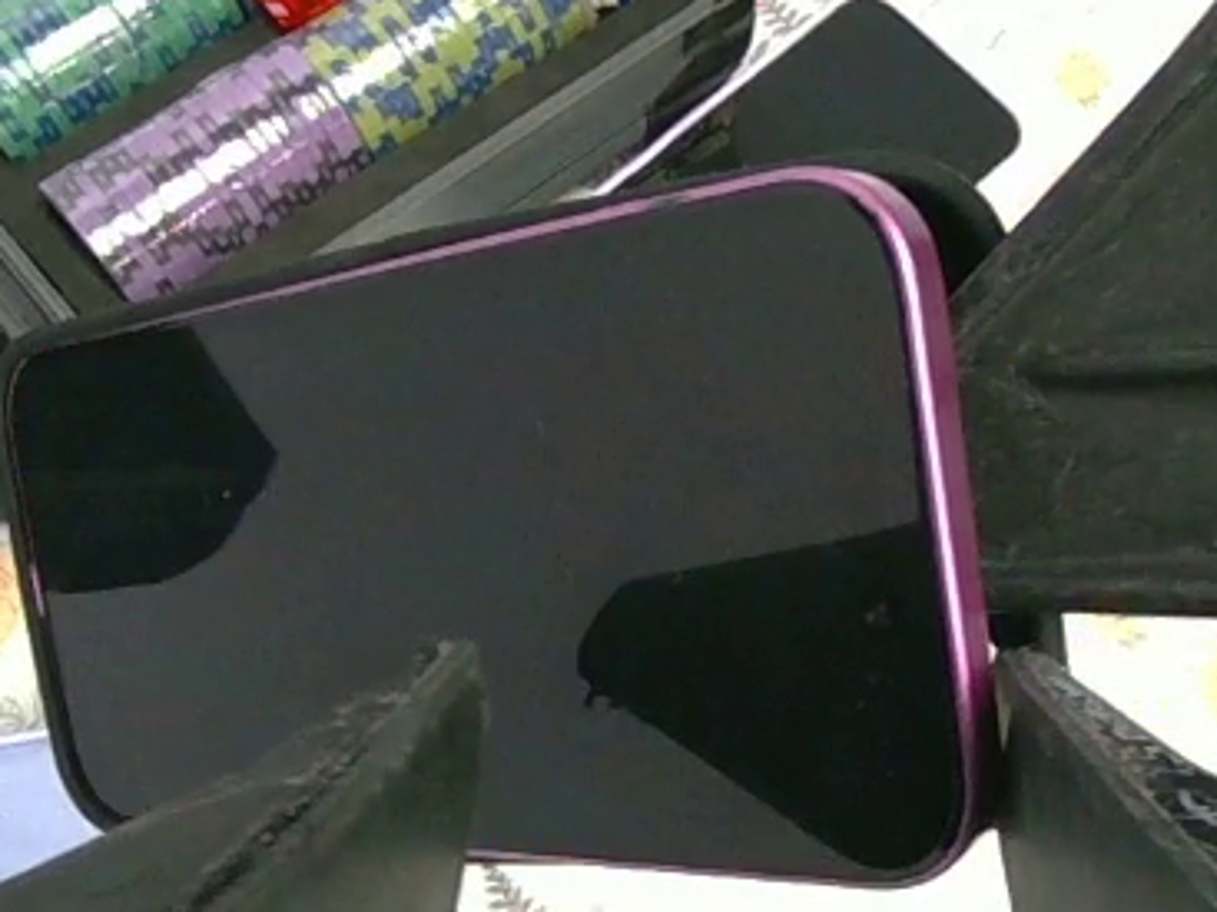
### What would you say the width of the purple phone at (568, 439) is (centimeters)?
Roughly 6.8 cm.

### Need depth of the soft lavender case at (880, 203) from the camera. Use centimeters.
Roughly 12.9 cm.

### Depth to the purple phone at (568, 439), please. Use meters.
Roughly 0.148 m.

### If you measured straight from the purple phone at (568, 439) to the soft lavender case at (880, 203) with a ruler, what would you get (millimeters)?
Roughly 41 mm.

